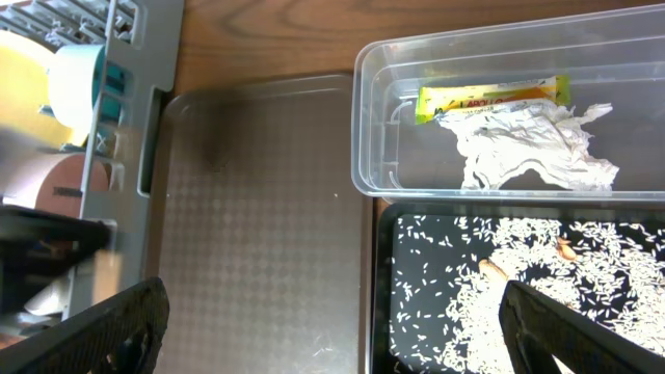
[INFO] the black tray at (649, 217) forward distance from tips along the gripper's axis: 18 cm
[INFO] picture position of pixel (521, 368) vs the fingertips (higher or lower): lower
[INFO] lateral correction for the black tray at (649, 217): right
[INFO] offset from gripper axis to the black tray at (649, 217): right 28 cm; down 7 cm
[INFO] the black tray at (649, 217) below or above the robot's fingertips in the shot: above
